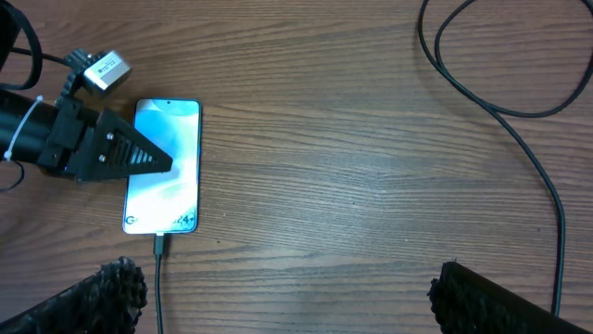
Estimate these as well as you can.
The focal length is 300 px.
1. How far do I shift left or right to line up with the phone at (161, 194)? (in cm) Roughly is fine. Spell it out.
left fifteen centimetres
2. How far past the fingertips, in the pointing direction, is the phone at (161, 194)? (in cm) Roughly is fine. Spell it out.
twenty-two centimetres
